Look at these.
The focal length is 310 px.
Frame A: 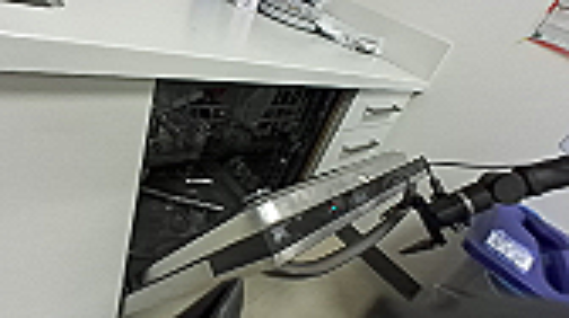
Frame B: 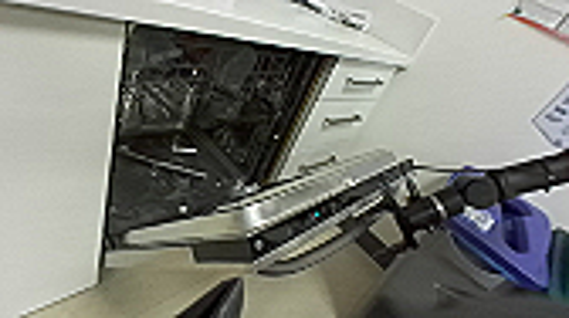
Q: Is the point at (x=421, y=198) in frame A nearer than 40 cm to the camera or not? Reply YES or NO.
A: NO
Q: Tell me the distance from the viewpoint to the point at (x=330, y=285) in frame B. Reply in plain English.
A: The point at (x=330, y=285) in frame B has a depth from the camera of 136.5 cm.
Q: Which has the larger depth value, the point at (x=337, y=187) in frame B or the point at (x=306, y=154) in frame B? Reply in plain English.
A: Of the point at (x=337, y=187) in frame B and the point at (x=306, y=154) in frame B, the camera is farther from the point at (x=306, y=154) in frame B.
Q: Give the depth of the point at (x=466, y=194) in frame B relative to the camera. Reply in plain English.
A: The point at (x=466, y=194) in frame B lies at roughly 61.3 cm from the camera.
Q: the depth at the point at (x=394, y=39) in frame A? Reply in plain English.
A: From where the picture was taken, the point at (x=394, y=39) in frame A is about 128.0 cm away.
